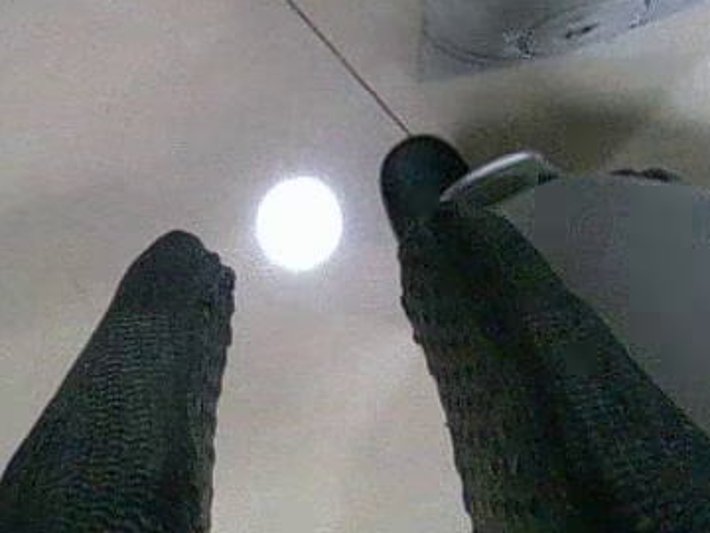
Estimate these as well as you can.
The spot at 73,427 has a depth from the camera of 63 millimeters.
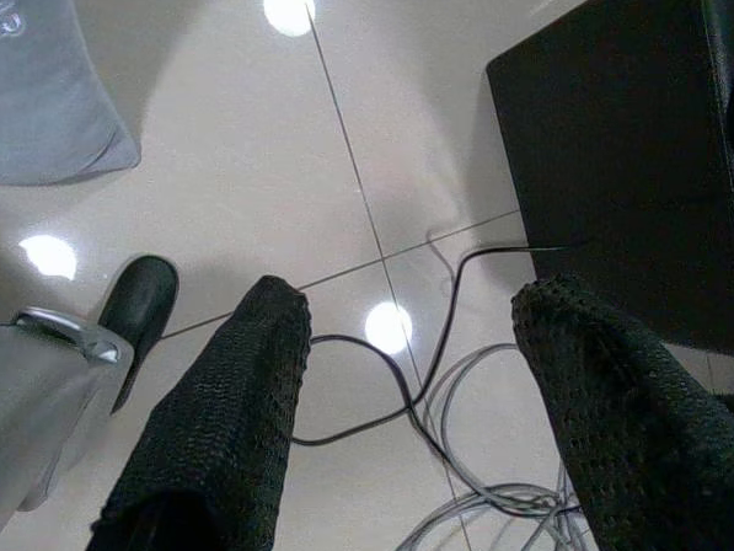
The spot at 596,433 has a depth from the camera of 74 millimeters.
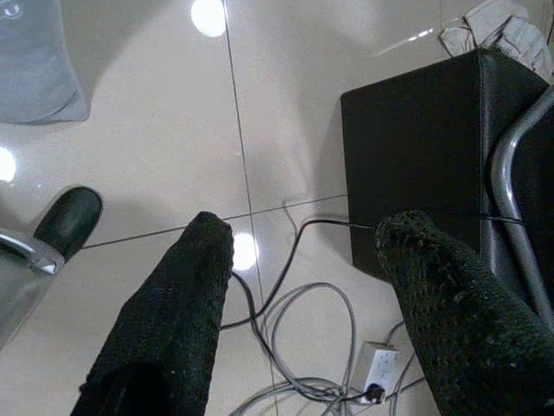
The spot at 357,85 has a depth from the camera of 801 millimeters.
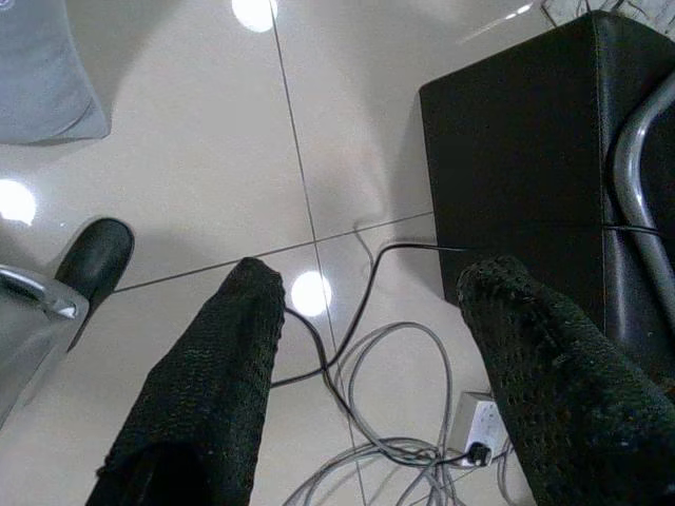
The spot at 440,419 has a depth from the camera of 841 millimeters.
